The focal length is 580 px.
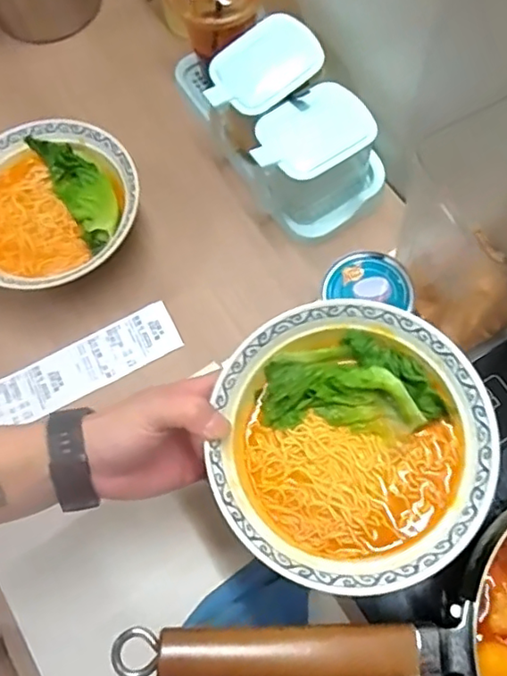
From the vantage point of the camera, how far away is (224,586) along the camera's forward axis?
19.67 inches

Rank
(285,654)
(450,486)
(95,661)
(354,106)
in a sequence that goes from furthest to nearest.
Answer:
(354,106), (95,661), (450,486), (285,654)

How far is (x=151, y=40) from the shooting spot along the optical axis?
768 millimetres

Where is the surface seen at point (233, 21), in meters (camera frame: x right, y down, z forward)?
(-0.019, -0.314, 0.579)

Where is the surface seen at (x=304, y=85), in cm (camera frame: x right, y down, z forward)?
(5.0, -24.4, 56.0)

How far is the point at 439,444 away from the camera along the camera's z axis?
39.6cm

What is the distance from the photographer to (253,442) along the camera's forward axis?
16.06 inches

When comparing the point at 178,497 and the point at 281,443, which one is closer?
the point at 281,443

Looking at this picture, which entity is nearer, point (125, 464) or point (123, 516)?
point (125, 464)

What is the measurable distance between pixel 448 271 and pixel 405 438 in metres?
0.174

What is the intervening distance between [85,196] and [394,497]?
0.417m

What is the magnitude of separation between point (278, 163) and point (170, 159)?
0.717 feet

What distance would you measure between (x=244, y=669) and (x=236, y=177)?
49.7 centimetres

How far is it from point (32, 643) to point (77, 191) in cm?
41.6

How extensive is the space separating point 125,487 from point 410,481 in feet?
0.648

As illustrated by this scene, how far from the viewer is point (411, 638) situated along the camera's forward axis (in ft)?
1.135

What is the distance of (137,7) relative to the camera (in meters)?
0.765

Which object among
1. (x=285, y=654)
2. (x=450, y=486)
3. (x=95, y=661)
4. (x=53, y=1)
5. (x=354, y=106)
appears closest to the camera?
(x=285, y=654)

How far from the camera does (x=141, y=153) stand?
728mm

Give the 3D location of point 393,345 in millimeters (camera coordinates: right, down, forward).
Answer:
(100, 5, 413)

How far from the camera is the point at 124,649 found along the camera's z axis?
338mm

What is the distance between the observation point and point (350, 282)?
467 millimetres

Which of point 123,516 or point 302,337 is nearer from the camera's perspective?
point 302,337
